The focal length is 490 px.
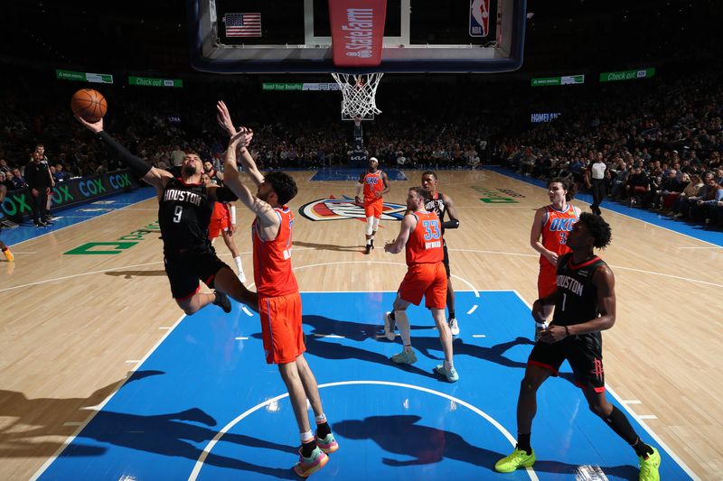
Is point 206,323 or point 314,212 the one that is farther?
point 314,212

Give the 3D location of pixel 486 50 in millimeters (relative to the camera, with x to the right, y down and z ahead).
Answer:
(1857, -2816, 7324)

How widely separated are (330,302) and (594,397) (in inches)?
165

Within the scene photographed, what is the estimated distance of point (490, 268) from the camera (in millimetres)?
8641

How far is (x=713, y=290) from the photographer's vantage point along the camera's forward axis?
741 centimetres

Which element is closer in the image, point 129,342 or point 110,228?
point 129,342

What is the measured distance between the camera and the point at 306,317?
644 centimetres

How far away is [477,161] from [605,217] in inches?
631

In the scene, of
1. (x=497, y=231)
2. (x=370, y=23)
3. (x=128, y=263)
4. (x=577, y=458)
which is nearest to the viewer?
(x=577, y=458)

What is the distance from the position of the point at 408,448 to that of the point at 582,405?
1684mm

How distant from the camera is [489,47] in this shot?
7359 millimetres

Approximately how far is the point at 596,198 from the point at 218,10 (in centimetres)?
1084

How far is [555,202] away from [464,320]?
1.97 meters

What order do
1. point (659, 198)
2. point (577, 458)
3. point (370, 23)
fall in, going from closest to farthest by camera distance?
point (577, 458)
point (370, 23)
point (659, 198)

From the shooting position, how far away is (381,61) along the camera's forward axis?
24.5 feet

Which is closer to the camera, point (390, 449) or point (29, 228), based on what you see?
point (390, 449)

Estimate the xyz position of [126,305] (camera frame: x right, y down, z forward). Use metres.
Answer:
(-3.29, 0.91, 6.92)

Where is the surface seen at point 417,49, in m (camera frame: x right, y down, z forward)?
(0.86, -2.90, 7.48)

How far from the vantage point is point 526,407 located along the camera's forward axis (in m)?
3.43

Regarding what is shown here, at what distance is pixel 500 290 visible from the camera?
24.5ft

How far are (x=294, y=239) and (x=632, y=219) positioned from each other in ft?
29.1

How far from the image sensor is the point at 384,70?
7.62 meters

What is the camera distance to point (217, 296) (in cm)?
516
